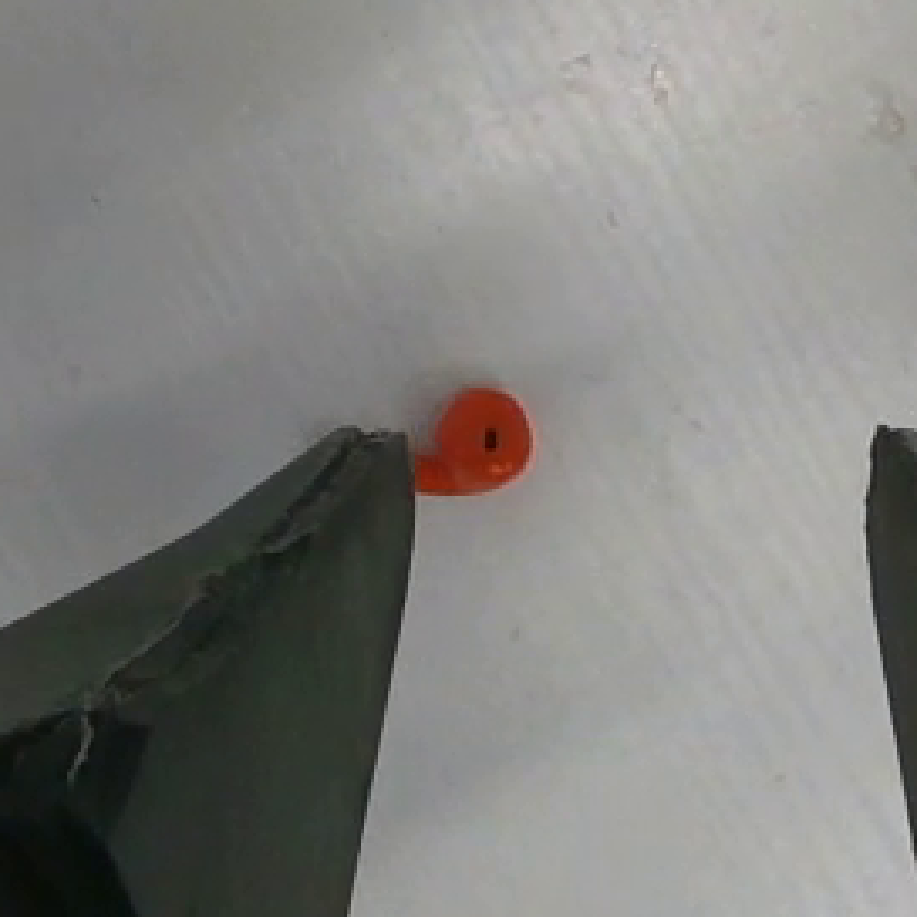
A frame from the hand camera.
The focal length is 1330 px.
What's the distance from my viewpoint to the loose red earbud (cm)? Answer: 21.5
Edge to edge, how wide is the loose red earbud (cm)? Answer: 1.7
